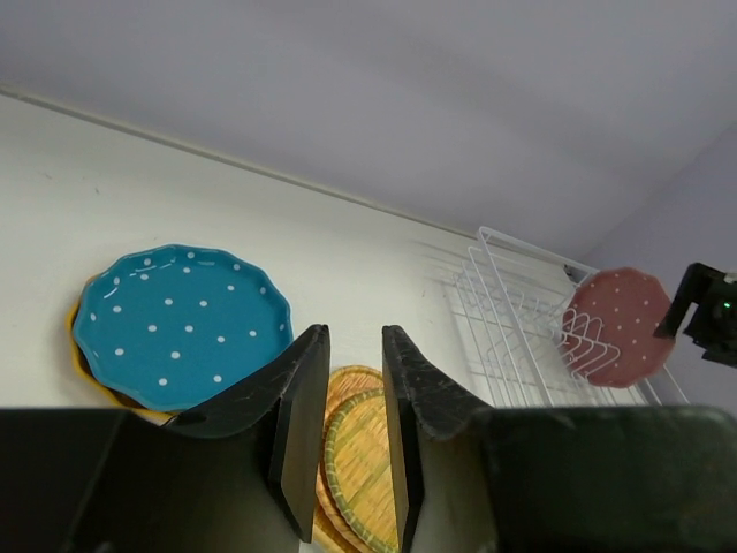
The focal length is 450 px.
Q1. Pick the nearer of the surface at 515,339 and the yellow plate near 77,363. Reply in plain English.
A1. Of the surface at 515,339 and the yellow plate near 77,363, the camera is closer to the yellow plate near 77,363.

Q2. Estimate how far from the lens the surface at 334,164 is. No need to be exact. Reply in plain English.
A2. From where the picture was taken, the surface at 334,164 is about 791 millimeters away.

Q3. Tell me which of the surface at 475,76 and the surface at 659,386 is more distant from the lens. Reply in plain English.
A3. Between the surface at 659,386 and the surface at 475,76, the one that lies farther from the camera is the surface at 659,386.

Q4. Let me check the distance from the yellow plate near 77,363 to the surface at 501,464. No need to be exact. Reply in plain English.
A4. The 3D distance between the yellow plate near 77,363 and the surface at 501,464 comes to 430 millimeters.

Q5. For this photo, is the surface at 501,464 or the surface at 477,194 closer to the camera? Reply in plain English.
A5. The surface at 501,464 and the surface at 477,194 differ in depth, and the closer of them is the surface at 501,464.

Q6. Depth to the surface at 240,159, please. No need to be exact. Reply in plain English.
A6. From the lens, the surface at 240,159 is about 748 millimeters away.

Q7. Estimate the distance that separates the surface at 659,386 and the surface at 515,339. No need to be exact. Reply in plain English.
A7. The 3D distance between the surface at 659,386 and the surface at 515,339 comes to 349 millimeters.

